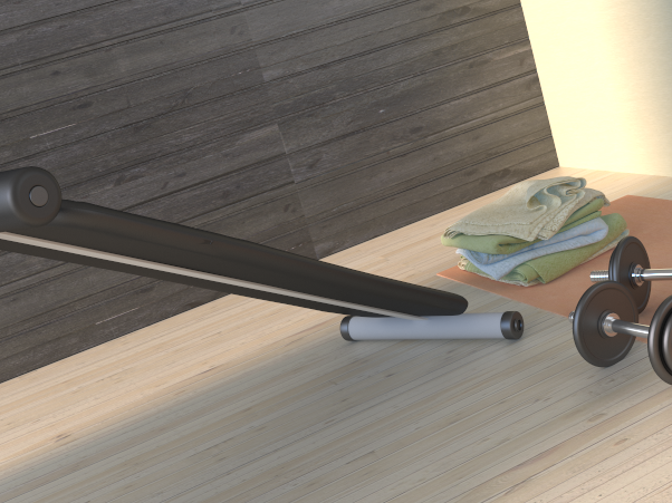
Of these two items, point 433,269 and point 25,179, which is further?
point 433,269

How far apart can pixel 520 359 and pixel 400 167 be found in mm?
1465

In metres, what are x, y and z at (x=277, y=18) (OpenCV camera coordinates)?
(-0.19, -0.77, 3.26)

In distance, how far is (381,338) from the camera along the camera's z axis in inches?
97.3

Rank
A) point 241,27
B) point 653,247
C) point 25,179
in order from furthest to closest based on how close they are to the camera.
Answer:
point 241,27, point 653,247, point 25,179

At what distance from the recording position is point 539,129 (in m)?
3.70

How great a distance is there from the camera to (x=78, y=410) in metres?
2.65

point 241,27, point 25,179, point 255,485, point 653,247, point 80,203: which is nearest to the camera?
point 25,179

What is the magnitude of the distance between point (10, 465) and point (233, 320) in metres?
0.83

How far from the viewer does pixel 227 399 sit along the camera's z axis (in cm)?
242

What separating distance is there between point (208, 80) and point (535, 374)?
1628mm

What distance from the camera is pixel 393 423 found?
2.03 meters

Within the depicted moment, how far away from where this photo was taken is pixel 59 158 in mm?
3064

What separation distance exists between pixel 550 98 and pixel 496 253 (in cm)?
128

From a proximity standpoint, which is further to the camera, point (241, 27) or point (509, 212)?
point (241, 27)

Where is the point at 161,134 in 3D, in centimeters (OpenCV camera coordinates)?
(-56, -38, 317)

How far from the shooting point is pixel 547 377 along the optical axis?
2.03 m

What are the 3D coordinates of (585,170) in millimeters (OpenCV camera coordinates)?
(914, -298, 3591)

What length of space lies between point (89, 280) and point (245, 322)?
21.5 inches

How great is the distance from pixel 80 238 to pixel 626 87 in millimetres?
2234

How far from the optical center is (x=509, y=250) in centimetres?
257

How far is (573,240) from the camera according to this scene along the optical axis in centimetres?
258

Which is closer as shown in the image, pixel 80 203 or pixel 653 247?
pixel 80 203
